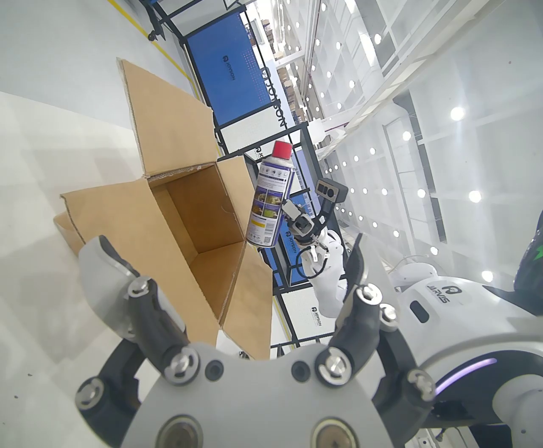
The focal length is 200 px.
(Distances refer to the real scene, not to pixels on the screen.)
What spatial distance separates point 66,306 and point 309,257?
0.421 metres

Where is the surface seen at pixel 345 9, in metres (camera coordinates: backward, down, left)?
(-3.839, -4.511, -1.772)

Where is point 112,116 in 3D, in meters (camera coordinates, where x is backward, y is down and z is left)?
(-1.285, -0.738, 0.974)

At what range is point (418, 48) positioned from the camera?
326.3 cm

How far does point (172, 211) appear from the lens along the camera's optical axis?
0.501m

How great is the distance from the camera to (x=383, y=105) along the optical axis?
4.597 metres

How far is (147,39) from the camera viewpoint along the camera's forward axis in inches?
82.94

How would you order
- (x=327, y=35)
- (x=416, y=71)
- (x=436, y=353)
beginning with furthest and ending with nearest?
(x=327, y=35), (x=416, y=71), (x=436, y=353)

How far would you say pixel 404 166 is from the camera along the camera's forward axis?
15.466 ft

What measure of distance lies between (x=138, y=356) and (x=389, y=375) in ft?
0.313

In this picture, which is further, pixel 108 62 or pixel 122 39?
pixel 122 39

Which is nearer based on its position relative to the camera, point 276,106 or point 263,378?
point 263,378

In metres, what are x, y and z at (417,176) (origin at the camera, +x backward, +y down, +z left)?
(-4.493, -1.173, -3.618)

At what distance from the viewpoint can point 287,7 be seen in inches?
165.30

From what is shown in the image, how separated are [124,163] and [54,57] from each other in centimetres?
127.1

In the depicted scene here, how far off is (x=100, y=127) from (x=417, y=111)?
5697mm

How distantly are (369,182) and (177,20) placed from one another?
564.0 centimetres

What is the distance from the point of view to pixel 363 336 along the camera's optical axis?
66 millimetres

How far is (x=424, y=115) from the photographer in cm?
397.5

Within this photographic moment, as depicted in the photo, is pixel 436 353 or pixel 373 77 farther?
pixel 373 77

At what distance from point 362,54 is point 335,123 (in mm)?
1495

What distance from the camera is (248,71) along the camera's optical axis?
303.5 cm

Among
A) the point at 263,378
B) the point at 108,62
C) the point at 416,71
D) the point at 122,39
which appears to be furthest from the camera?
the point at 416,71
